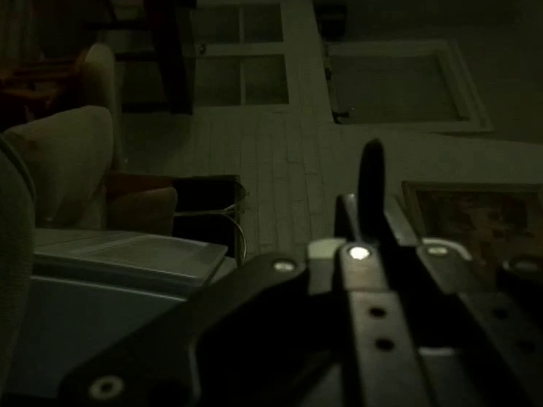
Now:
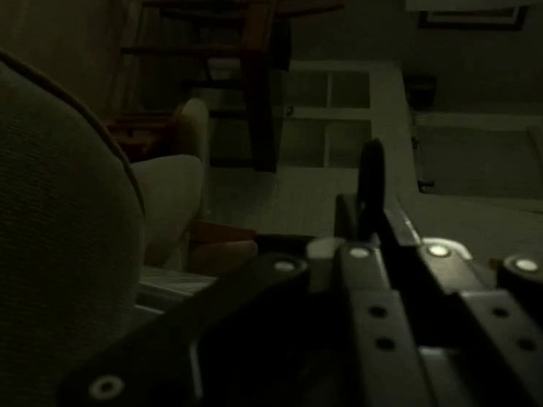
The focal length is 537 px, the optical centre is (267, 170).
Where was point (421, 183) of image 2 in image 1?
[336, 114]
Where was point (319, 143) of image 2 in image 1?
[234, 81]
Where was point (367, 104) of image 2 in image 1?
[279, 38]
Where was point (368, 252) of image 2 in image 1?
on the gripper
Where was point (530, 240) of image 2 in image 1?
[438, 161]
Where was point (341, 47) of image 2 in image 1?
out of view
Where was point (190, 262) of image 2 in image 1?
[109, 217]
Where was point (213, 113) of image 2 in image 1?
[120, 57]
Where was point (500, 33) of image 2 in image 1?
out of view
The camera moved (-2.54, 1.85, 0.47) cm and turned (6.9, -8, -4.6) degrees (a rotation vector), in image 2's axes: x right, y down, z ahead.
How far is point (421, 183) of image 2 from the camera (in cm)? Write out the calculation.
In image 1: (336, 114)
Lens distortion: small
Without the rotation = (336, 114) rotated by (-6.9, 8, 4.6) degrees = (415, 187)
Disparity in x = 415 - 421 = -6 px, too small to triangulate
Depth ~ 259.1 cm
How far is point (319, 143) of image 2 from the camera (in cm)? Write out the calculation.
In image 1: (234, 81)
Lens distortion: small
Without the rotation = (234, 81) rotated by (-6.9, 8, 4.6) degrees = (314, 147)
Disparity in x = 314 - 319 = -5 px, too small to triangulate
Depth ~ 277.4 cm
